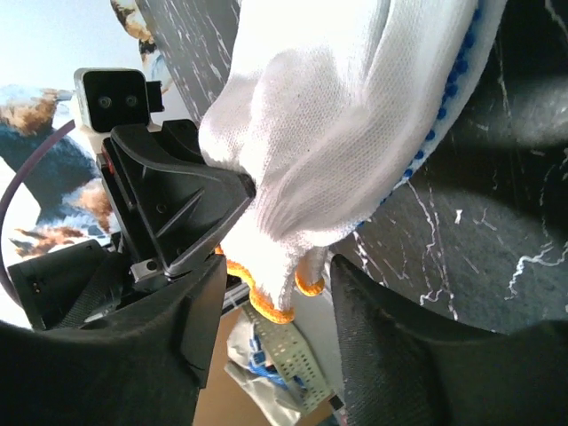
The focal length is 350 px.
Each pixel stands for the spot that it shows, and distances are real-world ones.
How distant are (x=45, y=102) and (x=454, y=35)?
720 millimetres

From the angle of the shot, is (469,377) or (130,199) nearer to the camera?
(469,377)

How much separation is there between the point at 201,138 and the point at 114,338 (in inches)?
5.08

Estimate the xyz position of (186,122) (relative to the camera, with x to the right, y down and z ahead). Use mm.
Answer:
(-68, -66, 243)

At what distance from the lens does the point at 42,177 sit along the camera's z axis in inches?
25.07

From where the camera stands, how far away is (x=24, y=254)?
65.7 centimetres

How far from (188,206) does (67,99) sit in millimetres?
588

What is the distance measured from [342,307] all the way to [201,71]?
357 mm

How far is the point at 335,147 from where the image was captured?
0.374 ft

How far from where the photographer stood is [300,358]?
2.598 ft

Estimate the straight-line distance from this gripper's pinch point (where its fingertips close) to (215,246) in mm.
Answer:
47

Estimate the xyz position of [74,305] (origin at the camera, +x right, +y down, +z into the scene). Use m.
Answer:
(-0.145, 0.061, 0.238)

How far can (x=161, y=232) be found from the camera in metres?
0.198

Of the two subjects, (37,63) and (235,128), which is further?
(37,63)

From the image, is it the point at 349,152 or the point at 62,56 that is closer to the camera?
the point at 349,152

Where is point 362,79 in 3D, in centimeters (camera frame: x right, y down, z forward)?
(2.4, -4.2, 10.6)

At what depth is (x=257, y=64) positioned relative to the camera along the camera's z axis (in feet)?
0.525

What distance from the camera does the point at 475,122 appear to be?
4.45 inches

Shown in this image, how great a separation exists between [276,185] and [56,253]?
203 mm

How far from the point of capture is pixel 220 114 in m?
0.169

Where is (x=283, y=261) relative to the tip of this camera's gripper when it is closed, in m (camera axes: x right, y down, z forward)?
(0.002, -0.002, -0.009)

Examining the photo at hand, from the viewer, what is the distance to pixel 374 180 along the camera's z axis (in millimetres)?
109

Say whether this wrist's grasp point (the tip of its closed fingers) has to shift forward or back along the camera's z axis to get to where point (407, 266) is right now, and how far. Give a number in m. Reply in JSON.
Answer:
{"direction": "forward", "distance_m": 0.054}

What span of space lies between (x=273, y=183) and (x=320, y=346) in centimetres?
59.6

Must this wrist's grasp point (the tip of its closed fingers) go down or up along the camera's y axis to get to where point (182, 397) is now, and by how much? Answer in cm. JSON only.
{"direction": "down", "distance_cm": 3.4}

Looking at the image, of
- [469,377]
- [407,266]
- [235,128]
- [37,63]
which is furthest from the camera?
[37,63]

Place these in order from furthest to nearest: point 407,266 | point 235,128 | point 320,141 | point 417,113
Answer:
1. point 407,266
2. point 235,128
3. point 320,141
4. point 417,113
